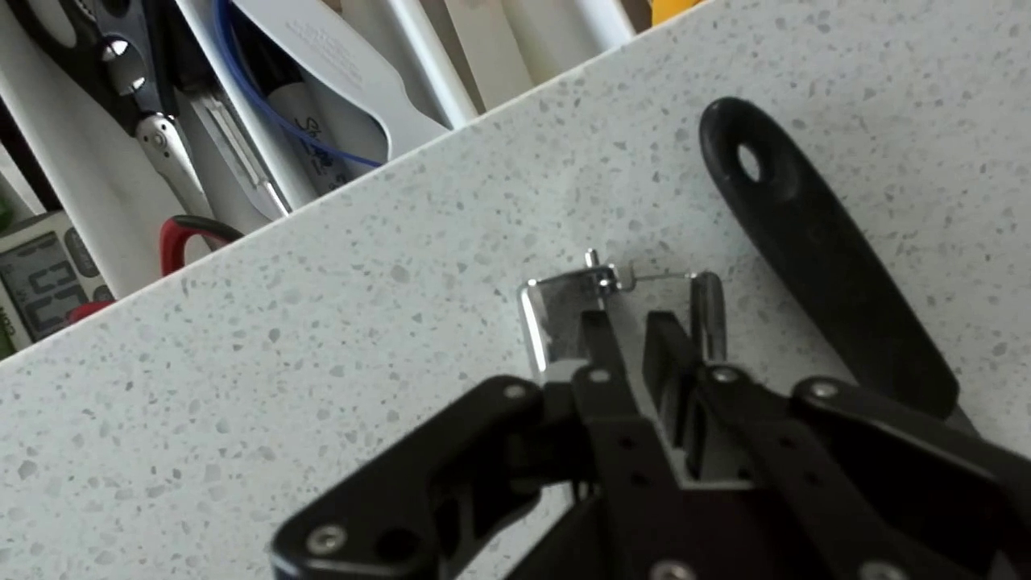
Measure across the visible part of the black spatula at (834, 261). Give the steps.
Actual span: about 2.6 cm
Edges: (791, 294), (866, 239)
Span in pixels = sqrt((866 - 791)^2 + (294 - 239)^2) = 93 px
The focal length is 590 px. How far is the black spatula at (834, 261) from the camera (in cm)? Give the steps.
Depth = focal length * actual span / span in pixels = 590 * 2.6 / 93 = 16.5 cm
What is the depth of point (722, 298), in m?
0.183
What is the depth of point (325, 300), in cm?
17.8
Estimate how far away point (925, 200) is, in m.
0.198
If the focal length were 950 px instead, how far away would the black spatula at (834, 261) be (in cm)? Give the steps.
Depth = focal length * actual span / span in pixels = 950 * 2.6 / 93 = 26.6 cm
